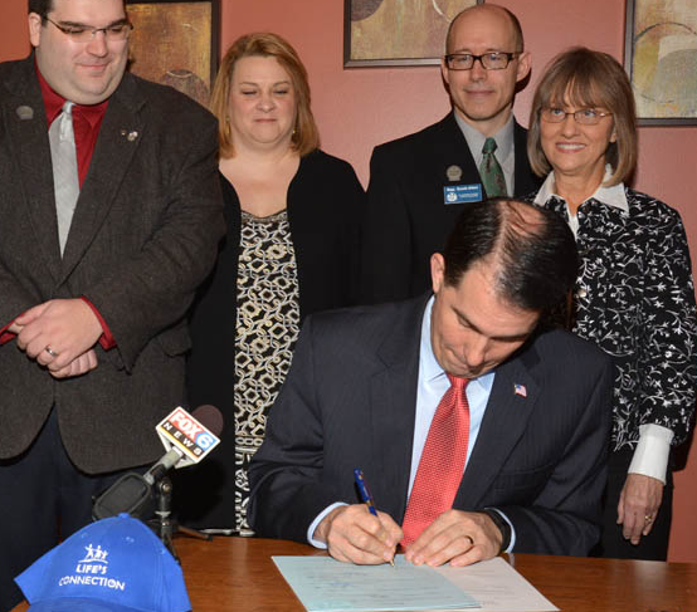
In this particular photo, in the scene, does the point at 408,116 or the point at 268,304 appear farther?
the point at 408,116

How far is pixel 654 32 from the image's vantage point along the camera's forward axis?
3148 mm

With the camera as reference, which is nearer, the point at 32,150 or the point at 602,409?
the point at 602,409

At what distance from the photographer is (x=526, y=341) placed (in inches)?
81.0

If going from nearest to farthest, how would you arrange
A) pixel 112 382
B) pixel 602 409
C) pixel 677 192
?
pixel 602 409, pixel 112 382, pixel 677 192

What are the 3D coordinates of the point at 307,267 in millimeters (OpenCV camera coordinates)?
(-109, -104, 2857)

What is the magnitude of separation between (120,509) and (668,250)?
1666 mm

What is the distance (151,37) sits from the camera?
3450mm

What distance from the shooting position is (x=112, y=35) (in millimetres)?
2510

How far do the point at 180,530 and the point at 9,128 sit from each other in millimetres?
1154

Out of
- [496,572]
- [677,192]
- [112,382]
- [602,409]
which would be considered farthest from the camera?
[677,192]

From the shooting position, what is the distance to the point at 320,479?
205cm

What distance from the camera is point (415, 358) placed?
202 cm

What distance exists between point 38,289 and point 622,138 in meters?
1.50

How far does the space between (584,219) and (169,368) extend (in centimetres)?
110

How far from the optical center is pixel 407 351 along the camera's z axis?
2.04m

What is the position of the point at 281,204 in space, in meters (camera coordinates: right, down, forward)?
(-0.18, -0.28, 2.93)

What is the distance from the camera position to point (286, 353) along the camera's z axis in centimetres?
282

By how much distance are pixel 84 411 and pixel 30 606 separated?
3.34ft

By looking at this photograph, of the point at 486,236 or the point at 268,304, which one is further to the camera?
the point at 268,304

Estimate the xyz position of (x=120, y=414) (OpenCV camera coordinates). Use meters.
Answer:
(-0.52, 0.25, 2.46)

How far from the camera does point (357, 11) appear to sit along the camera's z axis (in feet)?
10.9

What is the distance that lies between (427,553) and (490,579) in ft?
0.38
